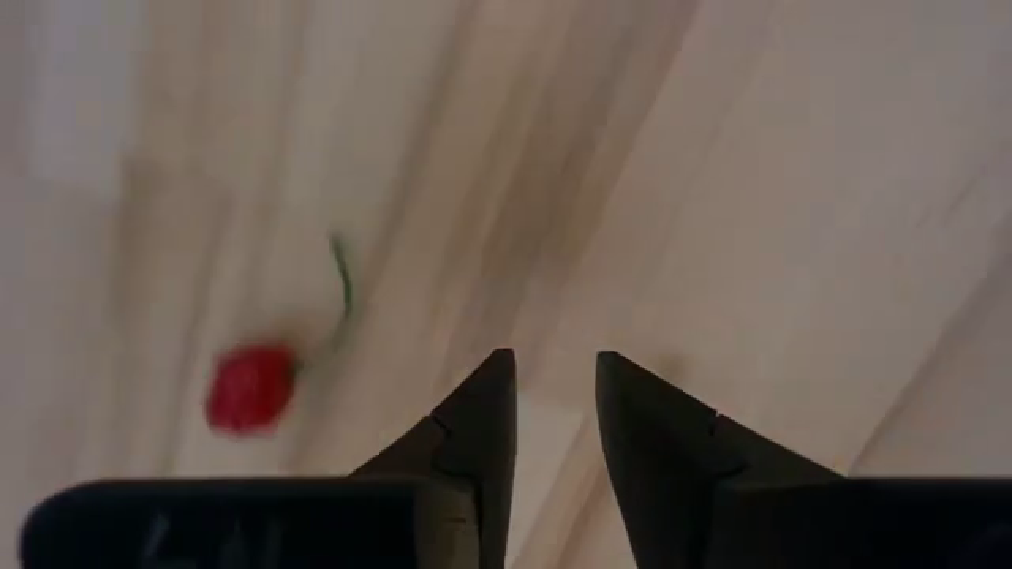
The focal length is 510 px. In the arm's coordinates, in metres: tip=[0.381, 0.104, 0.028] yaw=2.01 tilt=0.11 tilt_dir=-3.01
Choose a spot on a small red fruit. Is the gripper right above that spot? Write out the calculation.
Small red fruit: pixel (255, 378)
Going straight down, the gripper lands at: (540, 321)
Offset right in the image ≈ -0.076 m
Offset up in the image ≈ -0.009 m
Image right, in the arm's axes = (cos(yaw), sin(yaw)) = (cos(2.01), sin(2.01)) = (-0.425, 0.905)
Image up, in the arm's axes = (-sin(yaw), cos(yaw)) = (-0.905, -0.425)
Move = offset right · image right + offset up · image up = -0.076 · (-0.425, 0.905) + (-0.009) · (-0.905, -0.425) = (0.040, -0.065) m
Target = tip + move = (0.381, 0.104) + (0.040, -0.065) = (0.421, 0.039) m
Distance to move = √(0.040² + (-0.065)²) = 0.076 m
Lined up (within 0.02 m)? 0.076 ≥ 0.02, so no
